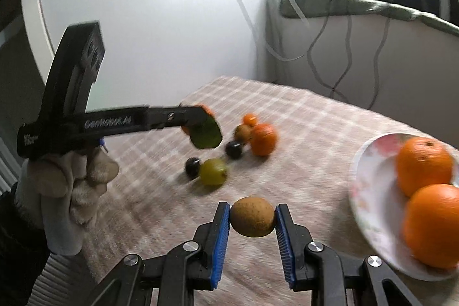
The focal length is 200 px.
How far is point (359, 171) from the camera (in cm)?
17.6
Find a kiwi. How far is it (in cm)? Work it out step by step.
Pixel: (251, 216)
Opposite edges: (252, 196), (252, 237)
Size in the image = 237 − 196 = 41 px
Physical size ≈ 2.4 cm
Distance from the camera = focal length × physical size / size in the image = 200 × 2.4 / 41 = 11.7 cm
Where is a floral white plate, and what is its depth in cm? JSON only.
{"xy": [377, 200], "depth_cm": 16.9}
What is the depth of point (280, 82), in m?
0.72
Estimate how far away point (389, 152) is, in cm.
19.2
